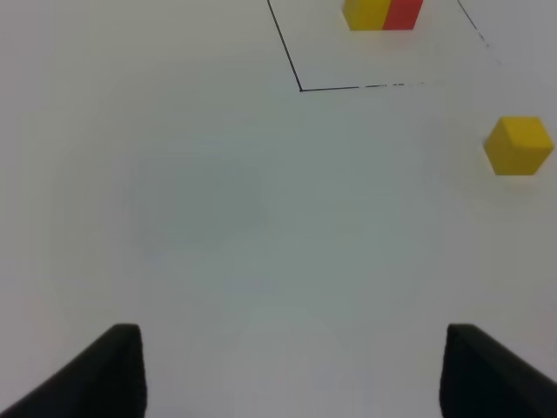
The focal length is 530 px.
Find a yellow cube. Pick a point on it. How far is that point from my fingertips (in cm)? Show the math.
Where the fingertips would meet: pixel (297, 341), depth ≈ 12.4 cm
Yellow cube: pixel (519, 144), depth ≈ 44.7 cm
Forward = object depth − fingertip depth = 44.7 − 12.4 = 32.3 cm
Right of the fingertips ≈ 19.4 cm
Down from the fingertips ≈ -8.7 cm
Total distance = √(forward² + right² + down²) = √(32.3² + 19.4² + (-8.7)²) = 38.7 cm
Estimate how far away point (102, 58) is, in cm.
50.5
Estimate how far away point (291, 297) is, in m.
0.37
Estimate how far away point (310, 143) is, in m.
0.47
